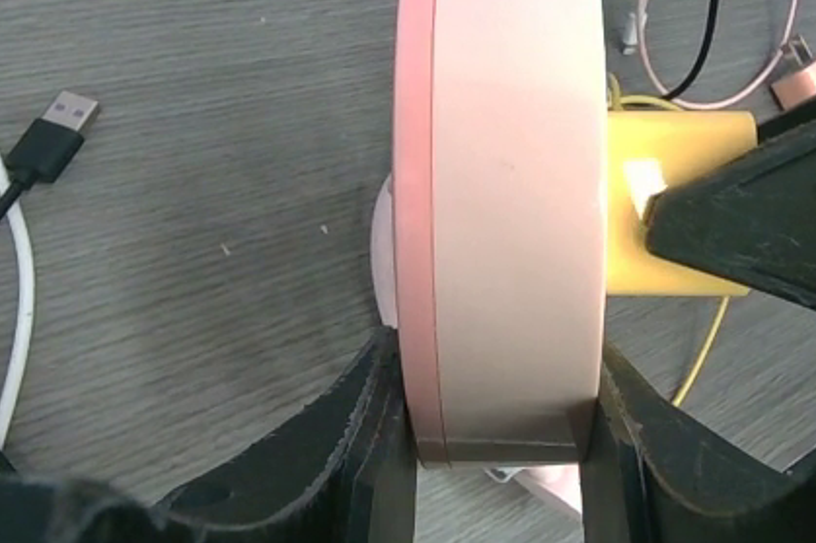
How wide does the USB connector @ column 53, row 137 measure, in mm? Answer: 15 millimetres
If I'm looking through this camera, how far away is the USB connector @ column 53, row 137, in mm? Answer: 220 millimetres
